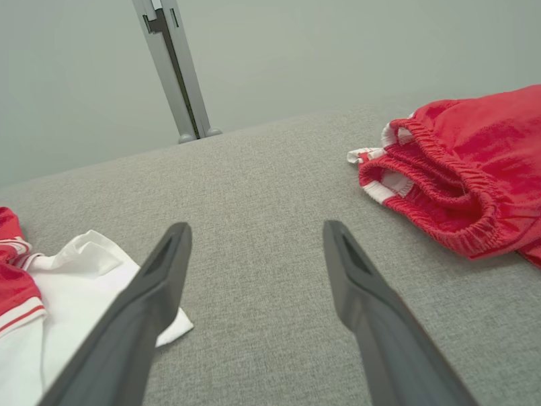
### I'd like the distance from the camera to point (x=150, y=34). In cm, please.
67.2 centimetres

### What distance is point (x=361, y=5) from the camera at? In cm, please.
70.5 centimetres

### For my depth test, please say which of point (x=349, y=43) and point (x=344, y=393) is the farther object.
Point (x=349, y=43)

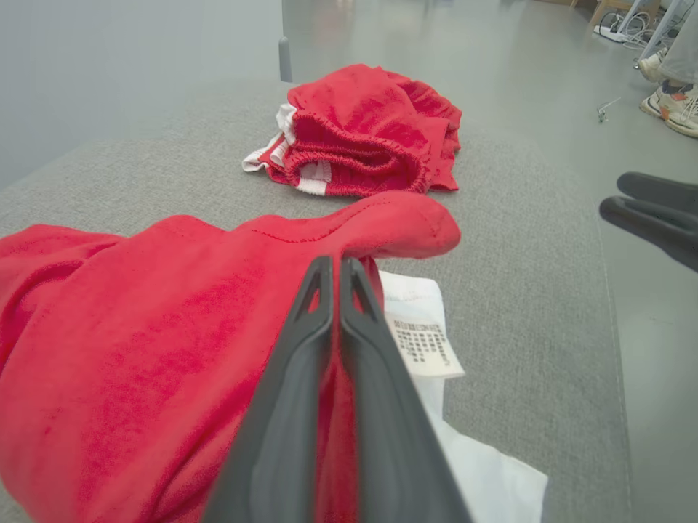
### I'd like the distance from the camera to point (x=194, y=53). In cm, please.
76.9 centimetres

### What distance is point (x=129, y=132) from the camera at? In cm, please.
32.9 centimetres

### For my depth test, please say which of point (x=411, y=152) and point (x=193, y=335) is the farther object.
Point (x=411, y=152)

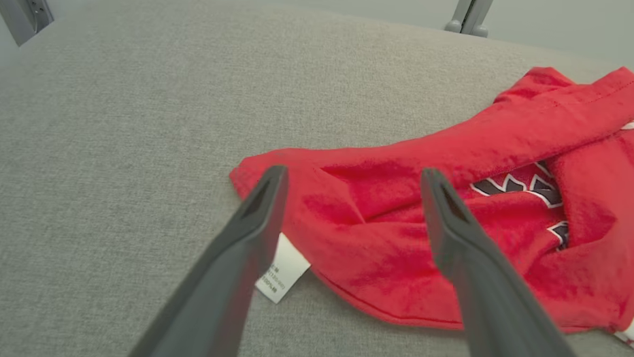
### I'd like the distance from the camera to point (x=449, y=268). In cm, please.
8.2 centimetres

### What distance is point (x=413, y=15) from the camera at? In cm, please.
75.3 centimetres

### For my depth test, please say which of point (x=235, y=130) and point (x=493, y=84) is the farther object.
Point (x=493, y=84)

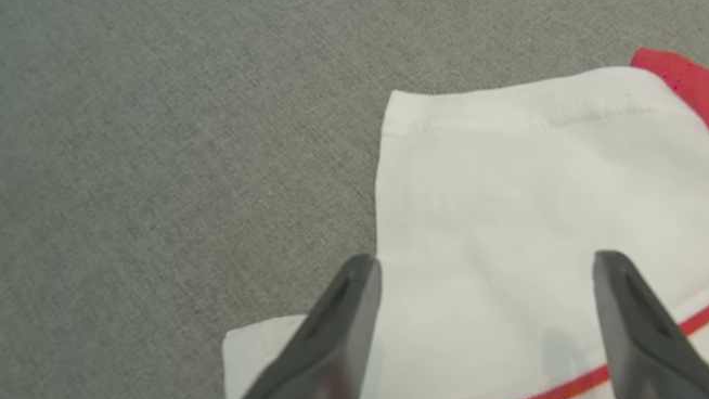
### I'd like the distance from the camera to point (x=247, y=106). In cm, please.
22.4 centimetres

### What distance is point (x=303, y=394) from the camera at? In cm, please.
8.0 centimetres

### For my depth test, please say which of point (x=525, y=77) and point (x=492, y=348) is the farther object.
Point (x=525, y=77)

